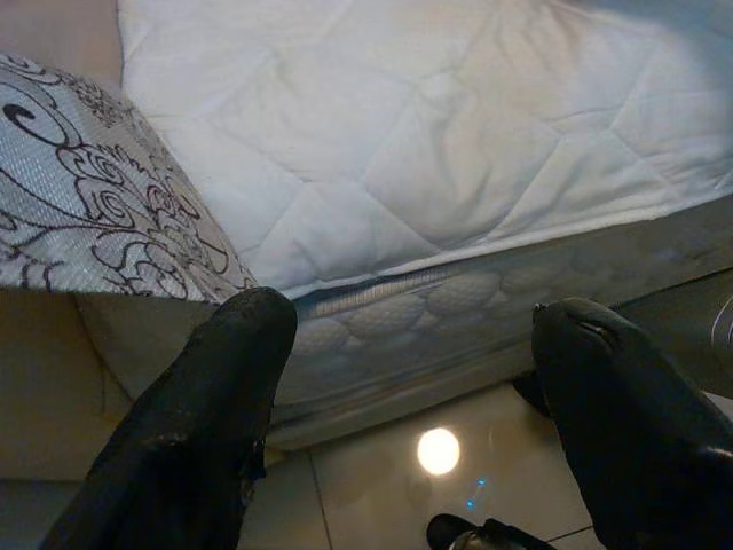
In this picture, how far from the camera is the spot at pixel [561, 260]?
About 41.2 centimetres
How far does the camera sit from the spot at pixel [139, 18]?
About 42.9 centimetres
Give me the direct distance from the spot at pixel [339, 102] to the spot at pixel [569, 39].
About 19.6 centimetres
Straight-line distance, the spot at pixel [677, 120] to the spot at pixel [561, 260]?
About 13.8 centimetres
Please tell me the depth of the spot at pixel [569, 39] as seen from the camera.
About 37.8 centimetres
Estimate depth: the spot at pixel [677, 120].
About 36.0 centimetres
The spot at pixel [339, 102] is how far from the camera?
About 36.3 centimetres
